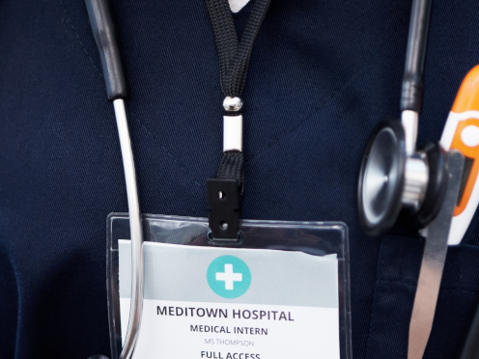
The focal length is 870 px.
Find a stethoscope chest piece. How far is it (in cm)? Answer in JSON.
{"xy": [399, 180], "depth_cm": 32.4}
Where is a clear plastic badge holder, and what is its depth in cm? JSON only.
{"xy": [226, 310], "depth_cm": 38.1}
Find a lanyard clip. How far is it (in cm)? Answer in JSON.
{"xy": [228, 177], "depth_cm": 36.4}
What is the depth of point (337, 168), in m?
0.37
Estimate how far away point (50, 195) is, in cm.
38.3
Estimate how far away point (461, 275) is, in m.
0.37
